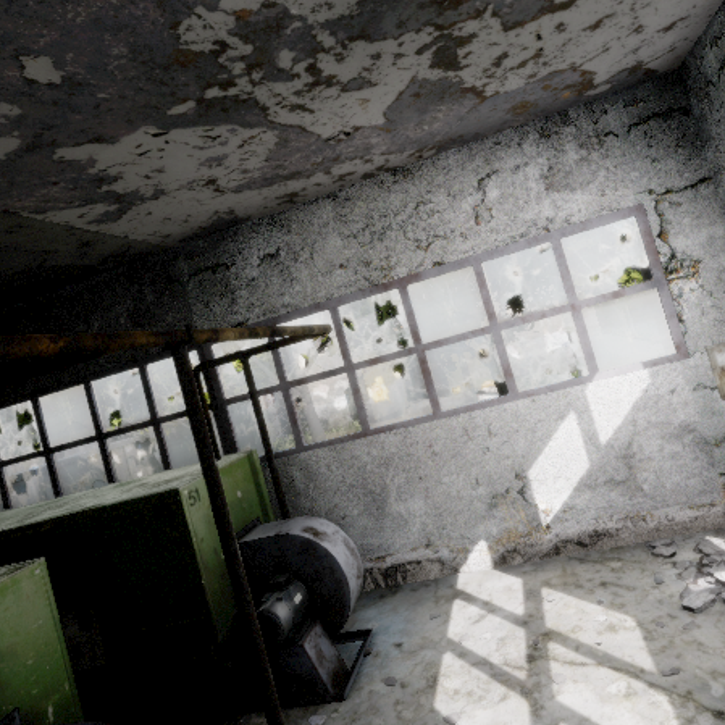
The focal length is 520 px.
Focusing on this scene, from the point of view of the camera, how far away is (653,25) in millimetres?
5794

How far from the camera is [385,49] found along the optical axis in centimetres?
503

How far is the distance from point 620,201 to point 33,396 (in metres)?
11.7

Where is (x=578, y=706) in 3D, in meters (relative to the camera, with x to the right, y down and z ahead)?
(2.19, 3.43, 5.32)

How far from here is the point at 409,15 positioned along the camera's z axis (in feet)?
15.0

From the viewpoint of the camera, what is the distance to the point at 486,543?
28.6 feet

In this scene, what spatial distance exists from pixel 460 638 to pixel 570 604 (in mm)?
1548

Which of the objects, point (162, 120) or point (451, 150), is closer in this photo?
point (162, 120)

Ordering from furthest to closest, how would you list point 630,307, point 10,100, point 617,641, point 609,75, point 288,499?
point 630,307 > point 288,499 > point 609,75 > point 617,641 > point 10,100

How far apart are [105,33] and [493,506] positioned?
797 centimetres

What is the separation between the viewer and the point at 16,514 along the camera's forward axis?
9127 mm

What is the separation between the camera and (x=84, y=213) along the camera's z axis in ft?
24.0

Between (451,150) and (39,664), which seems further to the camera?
(451,150)

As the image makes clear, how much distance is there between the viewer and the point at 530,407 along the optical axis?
328 inches

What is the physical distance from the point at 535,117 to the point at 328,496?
23.9ft

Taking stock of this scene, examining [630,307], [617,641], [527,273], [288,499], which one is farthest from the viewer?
[630,307]

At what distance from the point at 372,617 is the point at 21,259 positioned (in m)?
7.91

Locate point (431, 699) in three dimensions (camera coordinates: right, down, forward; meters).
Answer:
(0.82, 3.81, 6.12)

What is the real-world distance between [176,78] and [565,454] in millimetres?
7368

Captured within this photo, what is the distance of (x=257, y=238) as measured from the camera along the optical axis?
30.9ft

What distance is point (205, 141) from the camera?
19.9 ft

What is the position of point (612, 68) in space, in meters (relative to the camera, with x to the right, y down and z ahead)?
(3.51, -4.11, 6.73)

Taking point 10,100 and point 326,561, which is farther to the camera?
point 326,561
